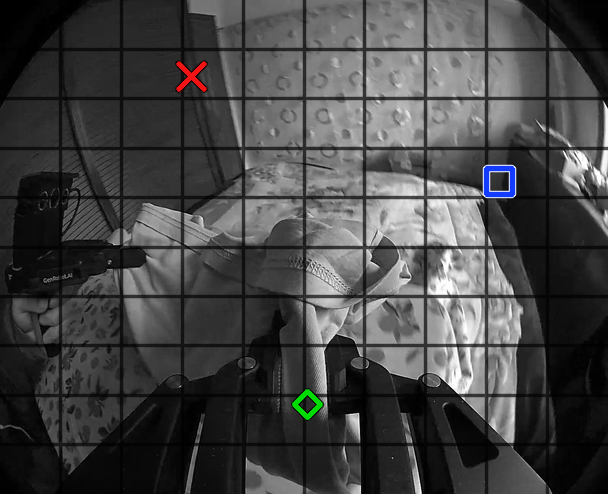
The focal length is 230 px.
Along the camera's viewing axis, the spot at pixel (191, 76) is 89 centimetres out.
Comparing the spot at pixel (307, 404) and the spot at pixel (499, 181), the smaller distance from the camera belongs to the spot at pixel (307, 404).
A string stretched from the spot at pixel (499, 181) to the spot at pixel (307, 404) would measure 209 centimetres.
